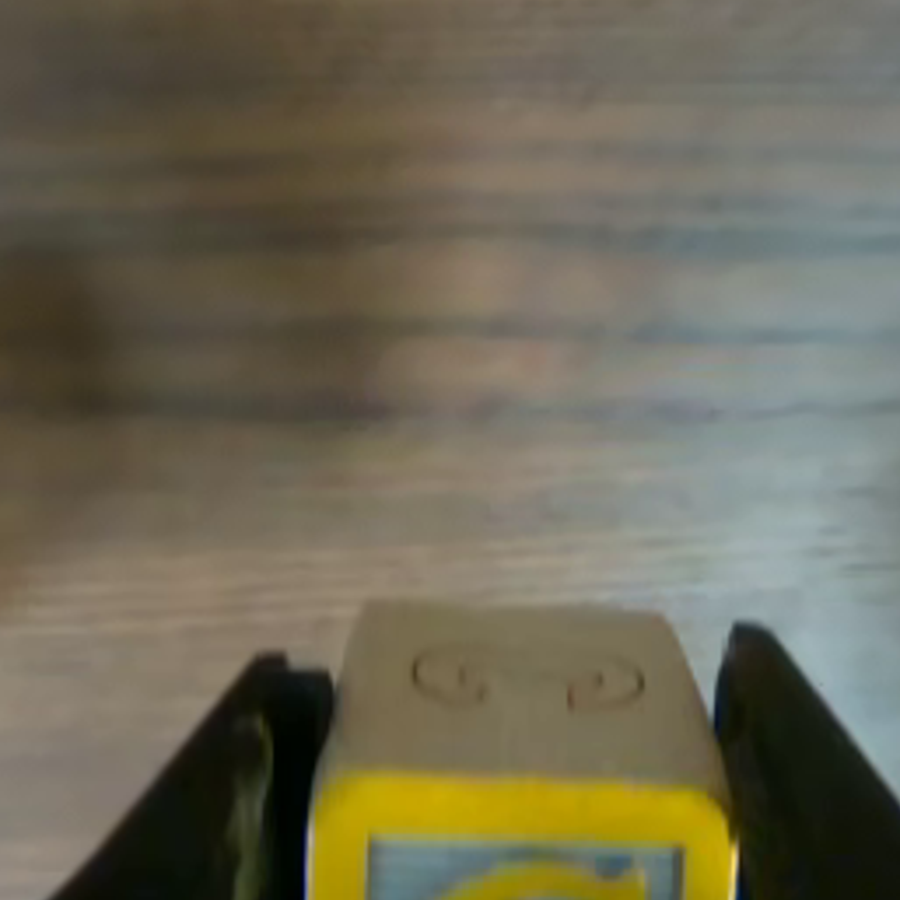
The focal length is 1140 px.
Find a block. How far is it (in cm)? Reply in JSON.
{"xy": [520, 793], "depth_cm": 7.7}
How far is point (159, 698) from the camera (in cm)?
14.0
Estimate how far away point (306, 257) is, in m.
0.12
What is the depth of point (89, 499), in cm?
12.9
